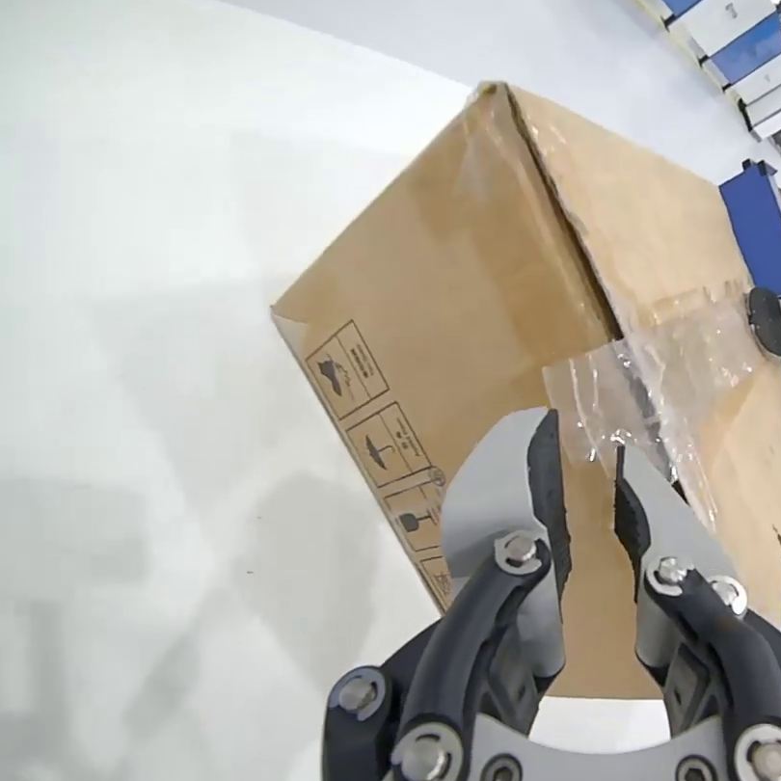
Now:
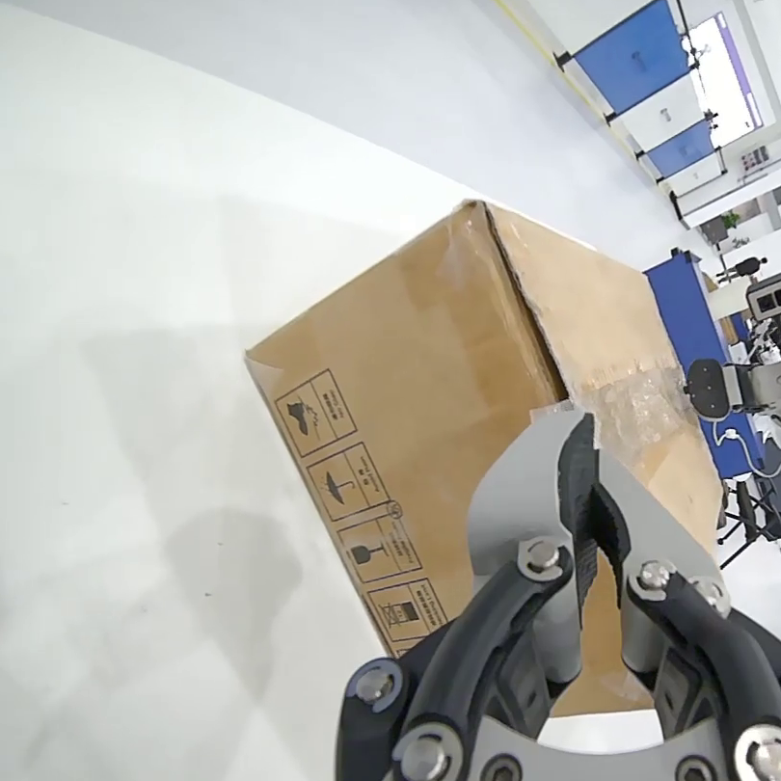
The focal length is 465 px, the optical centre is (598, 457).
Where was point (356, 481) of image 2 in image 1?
[395, 445]
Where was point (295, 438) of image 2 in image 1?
[330, 399]
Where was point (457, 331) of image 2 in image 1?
[485, 262]
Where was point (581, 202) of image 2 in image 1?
[640, 121]
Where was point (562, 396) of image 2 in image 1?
[616, 336]
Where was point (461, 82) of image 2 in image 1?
[504, 0]
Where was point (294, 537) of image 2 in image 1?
[338, 506]
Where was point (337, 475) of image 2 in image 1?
[376, 439]
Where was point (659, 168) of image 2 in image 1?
[725, 73]
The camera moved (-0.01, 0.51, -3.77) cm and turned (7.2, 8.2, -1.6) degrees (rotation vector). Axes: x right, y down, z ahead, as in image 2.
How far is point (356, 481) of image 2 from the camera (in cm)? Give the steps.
In image 1: (395, 445)
Lens distortion: small
With the camera's turn undone = (395, 445) rotated by (-7.2, -8.2, 1.6) degrees = (308, 498)
Parallax in x = 308 − 356 = -48 px
Pixels from centre = 308 − 598 = -290 px
Depth = (focal length × move right − pixels from centre × move ahead) / parallax = (465 × (-0.01) − (-290) × (-3.77)) / (-48) = (-4.65 − 1093.3) / (-48) = -1097.95 / (-48) = 22.9 cm
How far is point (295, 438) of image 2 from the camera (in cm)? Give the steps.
In image 1: (330, 399)
Lens distortion: small
With the camera's turn undone = (330, 399) rotated by (-7.2, -8.2, 1.6) degrees = (237, 446)
Parallax in x = 237 − 295 = -58 px
Pixels from centre = 237 − 598 = -361 px
Depth = (focal length × move right − pixels from centre × move ahead) / parallax = (465 × (-0.01) − (-361) × (-3.77)) / (-58) = (-4.65 − 1360.97) / (-58) = -1365.62 / (-58) = 23.5 cm
